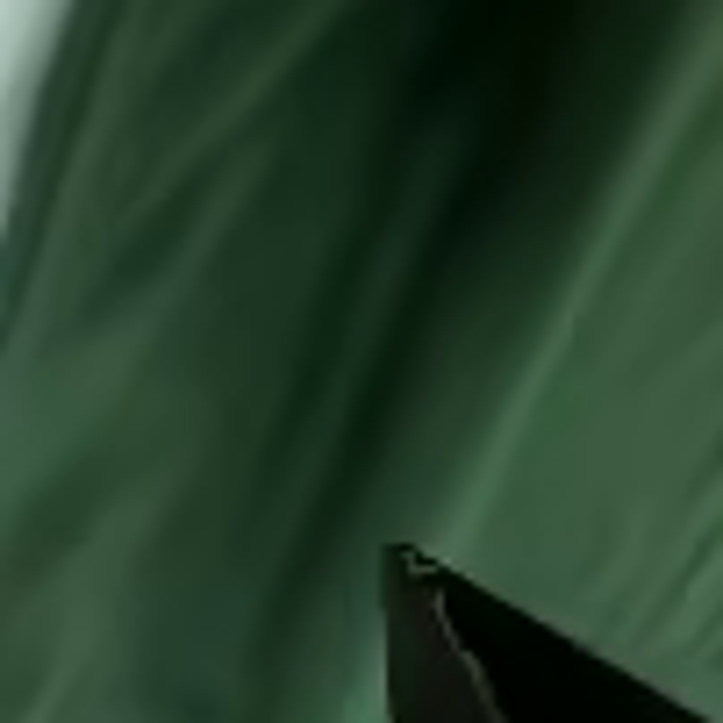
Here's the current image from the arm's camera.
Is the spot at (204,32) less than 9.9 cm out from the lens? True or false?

False

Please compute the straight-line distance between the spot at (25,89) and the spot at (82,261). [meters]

0.031 m

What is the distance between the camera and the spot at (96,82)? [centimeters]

22.6 cm

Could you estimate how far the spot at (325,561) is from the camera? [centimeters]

31.3 cm

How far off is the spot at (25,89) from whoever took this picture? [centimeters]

21.9 cm

